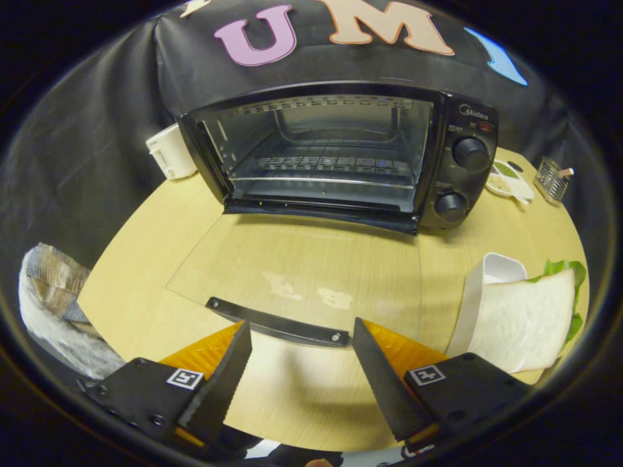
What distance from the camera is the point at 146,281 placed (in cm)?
27.8

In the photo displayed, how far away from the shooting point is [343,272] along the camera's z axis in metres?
0.249

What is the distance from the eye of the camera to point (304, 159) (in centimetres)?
34.4

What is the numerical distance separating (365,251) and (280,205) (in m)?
0.132

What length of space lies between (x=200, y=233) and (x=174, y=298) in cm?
13.4

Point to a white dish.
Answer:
(479,285)

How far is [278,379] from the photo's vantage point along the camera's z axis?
0.560 ft

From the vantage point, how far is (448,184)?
0.183 metres

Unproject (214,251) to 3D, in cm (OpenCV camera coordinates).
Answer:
(-14.5, 3.1, 29.4)

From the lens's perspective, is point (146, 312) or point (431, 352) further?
point (146, 312)

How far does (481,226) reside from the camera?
0.255 m

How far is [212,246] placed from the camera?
302mm

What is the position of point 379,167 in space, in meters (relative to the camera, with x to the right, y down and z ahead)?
(0.105, -0.117, 0.301)

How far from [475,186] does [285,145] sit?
14.21 inches

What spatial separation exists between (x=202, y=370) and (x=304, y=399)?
0.502ft

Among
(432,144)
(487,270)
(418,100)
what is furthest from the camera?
(487,270)

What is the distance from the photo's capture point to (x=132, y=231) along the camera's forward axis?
0.375 m

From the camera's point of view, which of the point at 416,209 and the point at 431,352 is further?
the point at 416,209
